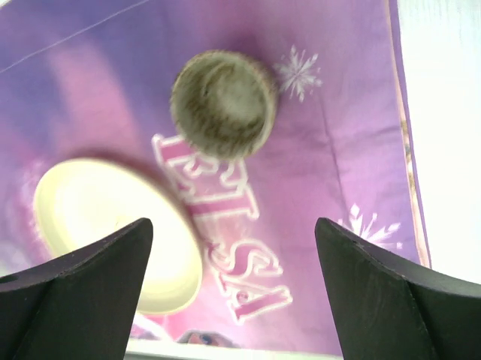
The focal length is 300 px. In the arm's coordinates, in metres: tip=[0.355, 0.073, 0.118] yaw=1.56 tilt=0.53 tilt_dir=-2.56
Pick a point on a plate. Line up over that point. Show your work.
Plate: at (87, 198)
Where the gripper would land: (273, 157)
Offset right in the picture ≈ -0.198 m
Offset up in the picture ≈ -0.071 m
Picture right, in the arm's axes = (cos(yaw), sin(yaw)) = (cos(1.56), sin(1.56)) = (0.011, 1.000)
Picture up, in the arm's axes = (-sin(yaw), cos(yaw)) = (-1.000, 0.011)
Move = offset right × picture right + offset up × picture up = -0.198 × (0.011, 1.000) + (-0.071) × (-1.000, 0.011) = (0.069, -0.199) m
New position = tip + move = (0.355, 0.073) + (0.069, -0.199) = (0.424, -0.126) m
Distance to move = √(0.069² + (-0.199)²) = 0.211 m
Lined up to begin with (within 0.02 m)? 0.211 ≥ 0.02, so no
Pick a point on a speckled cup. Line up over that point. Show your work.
Speckled cup: at (224, 91)
Where the gripper would land: (273, 157)
Offset right in the picture ≈ -0.040 m
Offset up in the picture ≈ 0.049 m
Picture right, in the arm's axes = (cos(yaw), sin(yaw)) = (cos(1.56), sin(1.56)) = (0.011, 1.000)
Picture up, in the arm's axes = (-sin(yaw), cos(yaw)) = (-1.000, 0.011)
Move = offset right × picture right + offset up × picture up = -0.040 × (0.011, 1.000) + 0.049 × (-1.000, 0.011) = (-0.049, -0.039) m
New position = tip + move = (0.355, 0.073) + (-0.049, -0.039) = (0.306, 0.034) m
Distance to move = √((-0.049)² + (-0.039)²) = 0.063 m
Lined up to begin with (within 0.02 m)? 0.063 ≥ 0.02, so no
